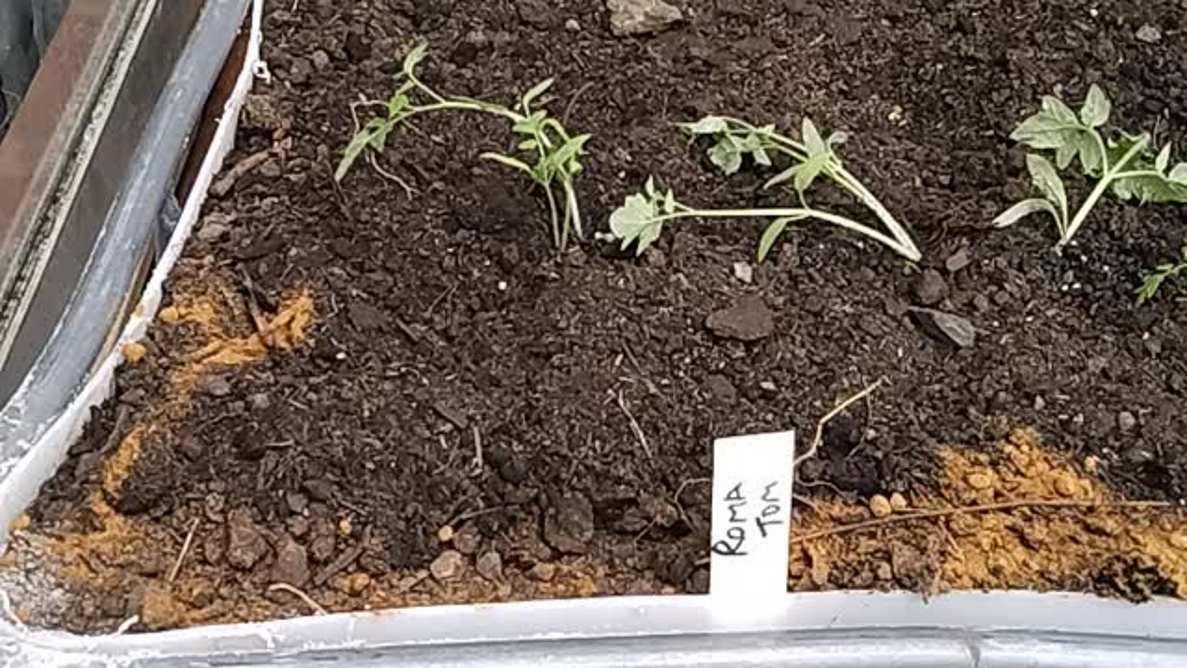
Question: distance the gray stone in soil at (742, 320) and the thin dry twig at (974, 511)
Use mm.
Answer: 96 mm

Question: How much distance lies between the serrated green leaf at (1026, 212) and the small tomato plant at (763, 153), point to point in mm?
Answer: 87 mm

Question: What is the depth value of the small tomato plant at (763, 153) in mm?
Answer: 925 mm

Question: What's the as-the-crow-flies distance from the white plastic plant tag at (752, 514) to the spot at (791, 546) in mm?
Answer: 26 mm

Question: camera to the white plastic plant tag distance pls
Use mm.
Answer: 828 mm

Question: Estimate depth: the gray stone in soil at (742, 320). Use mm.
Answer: 894 mm

